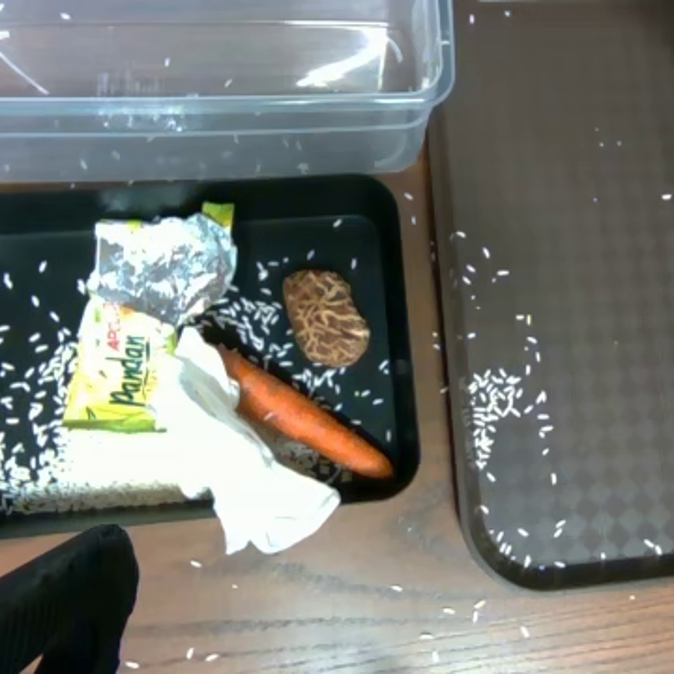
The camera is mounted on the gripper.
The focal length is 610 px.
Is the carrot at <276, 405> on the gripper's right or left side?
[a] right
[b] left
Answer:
[b] left
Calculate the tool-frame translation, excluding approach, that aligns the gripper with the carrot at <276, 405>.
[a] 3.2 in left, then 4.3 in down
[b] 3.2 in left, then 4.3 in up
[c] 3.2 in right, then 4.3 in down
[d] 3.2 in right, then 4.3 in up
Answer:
[a] 3.2 in left, then 4.3 in down
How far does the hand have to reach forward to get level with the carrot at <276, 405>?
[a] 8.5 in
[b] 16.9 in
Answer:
[a] 8.5 in
